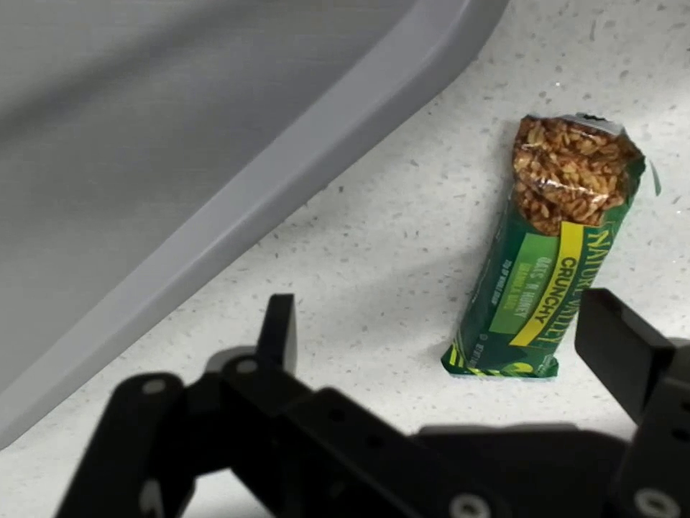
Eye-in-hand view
Q1. How wide is the green-and-yellow wrapped granola bar where the fingers would close on it? (in mm)
A1. 40

